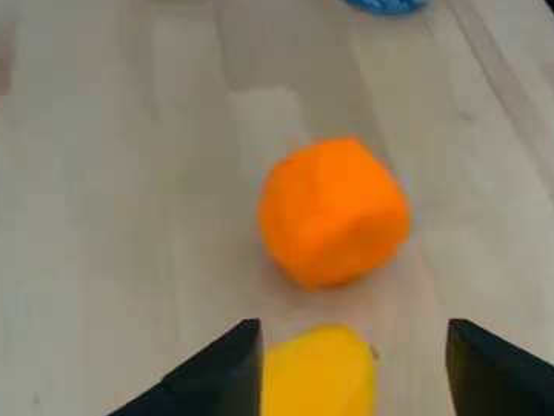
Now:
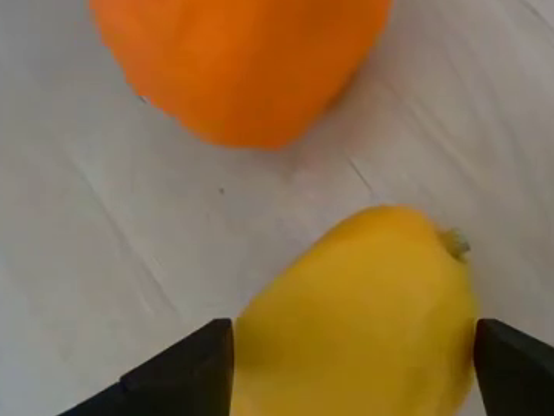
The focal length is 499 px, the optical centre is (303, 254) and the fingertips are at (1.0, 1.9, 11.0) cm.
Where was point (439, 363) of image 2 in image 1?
[365, 399]
